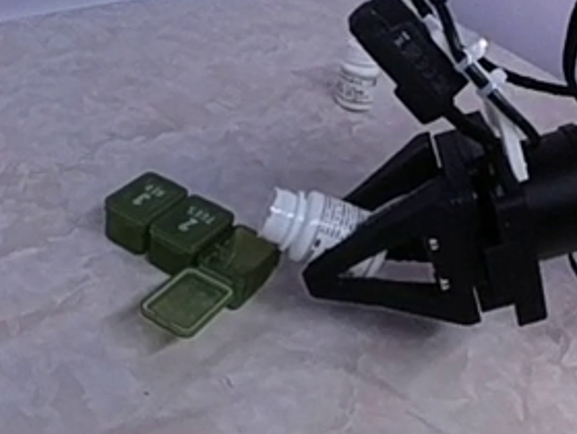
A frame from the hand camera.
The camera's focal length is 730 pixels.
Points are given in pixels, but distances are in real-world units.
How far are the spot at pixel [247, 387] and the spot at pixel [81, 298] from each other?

Best guess: 9.1 centimeters.

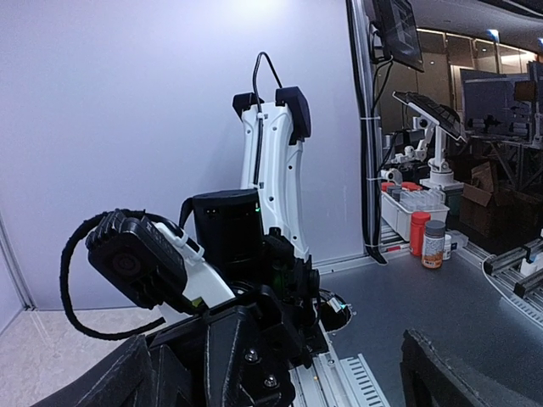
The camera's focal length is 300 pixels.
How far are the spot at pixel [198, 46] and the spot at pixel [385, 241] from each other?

Best guess: 70.7 centimeters.

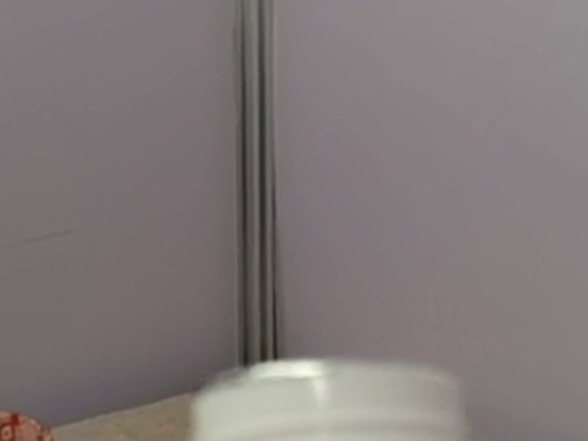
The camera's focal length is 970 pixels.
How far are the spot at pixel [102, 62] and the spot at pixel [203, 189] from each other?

Best guess: 18.7 centimeters.

